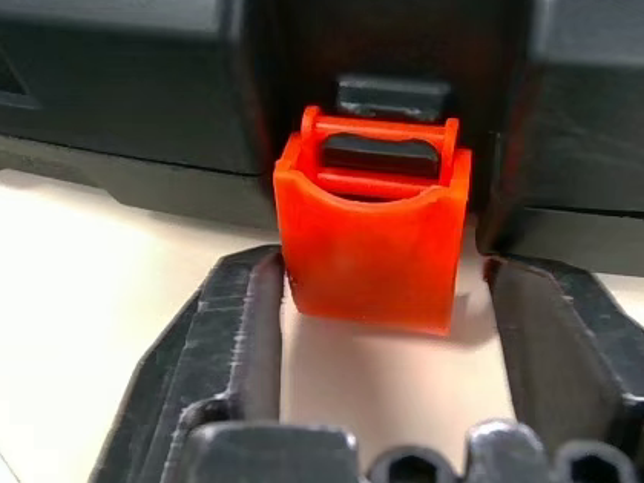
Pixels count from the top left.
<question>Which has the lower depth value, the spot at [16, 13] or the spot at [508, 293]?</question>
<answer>The spot at [16, 13]</answer>
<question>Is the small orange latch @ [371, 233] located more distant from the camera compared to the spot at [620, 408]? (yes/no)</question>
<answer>Yes</answer>
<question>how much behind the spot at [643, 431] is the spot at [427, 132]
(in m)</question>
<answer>Roughly 0.023 m</answer>
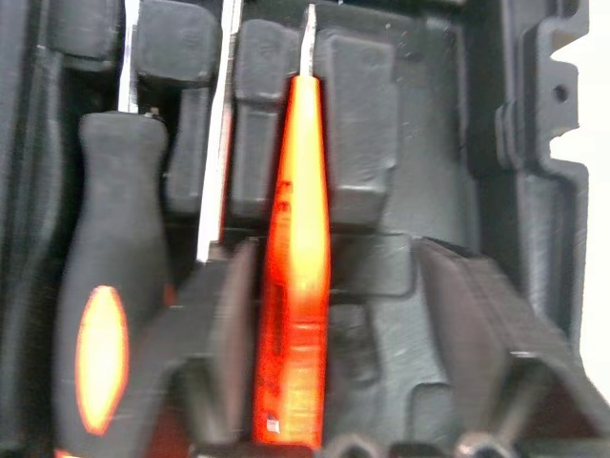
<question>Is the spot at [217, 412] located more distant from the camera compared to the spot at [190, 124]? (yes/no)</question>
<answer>No</answer>
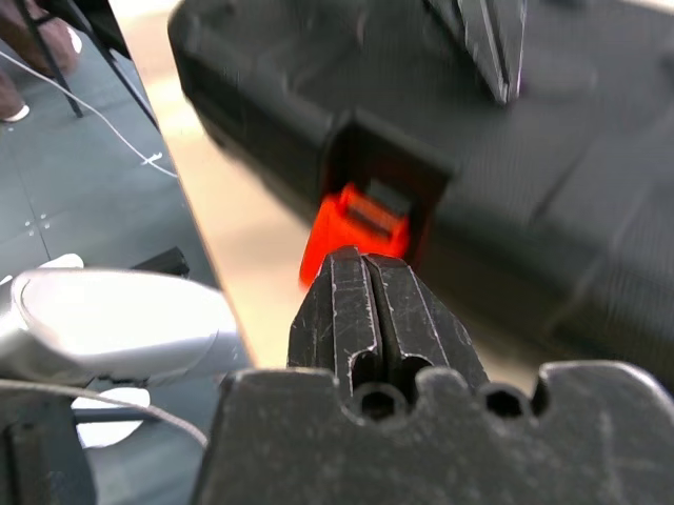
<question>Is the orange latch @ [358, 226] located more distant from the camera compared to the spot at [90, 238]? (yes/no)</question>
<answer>No</answer>
